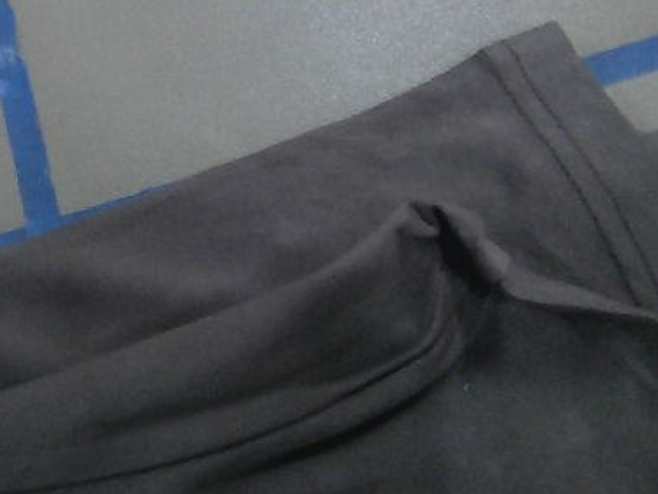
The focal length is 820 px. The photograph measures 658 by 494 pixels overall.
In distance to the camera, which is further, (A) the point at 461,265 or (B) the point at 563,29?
(B) the point at 563,29

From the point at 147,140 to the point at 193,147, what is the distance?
0.045 feet

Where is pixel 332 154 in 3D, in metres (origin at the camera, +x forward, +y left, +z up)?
(0.224, -0.001, 0.025)

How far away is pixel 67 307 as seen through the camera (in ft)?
0.692

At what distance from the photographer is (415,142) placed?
22.6 centimetres

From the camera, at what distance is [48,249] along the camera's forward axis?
21.5 cm

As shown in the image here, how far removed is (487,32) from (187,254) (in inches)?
4.19

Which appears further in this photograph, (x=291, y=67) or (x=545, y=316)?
(x=291, y=67)

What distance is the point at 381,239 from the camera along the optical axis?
0.699 feet

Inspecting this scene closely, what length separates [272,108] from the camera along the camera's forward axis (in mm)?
231

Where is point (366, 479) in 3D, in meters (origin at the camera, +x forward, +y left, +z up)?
(0.199, -0.009, -0.056)

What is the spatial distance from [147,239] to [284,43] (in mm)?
71

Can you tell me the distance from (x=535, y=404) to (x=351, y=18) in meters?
0.119

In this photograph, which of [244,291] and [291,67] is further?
[291,67]

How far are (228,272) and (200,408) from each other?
0.036m

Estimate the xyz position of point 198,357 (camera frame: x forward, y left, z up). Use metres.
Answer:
(0.203, 0.033, -0.028)

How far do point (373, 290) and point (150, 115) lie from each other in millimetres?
82

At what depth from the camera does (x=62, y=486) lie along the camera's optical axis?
0.198 m

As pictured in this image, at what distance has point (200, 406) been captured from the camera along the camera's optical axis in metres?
0.202

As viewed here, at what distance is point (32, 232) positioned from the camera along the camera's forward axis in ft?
0.721

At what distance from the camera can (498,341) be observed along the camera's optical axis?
8.30 inches
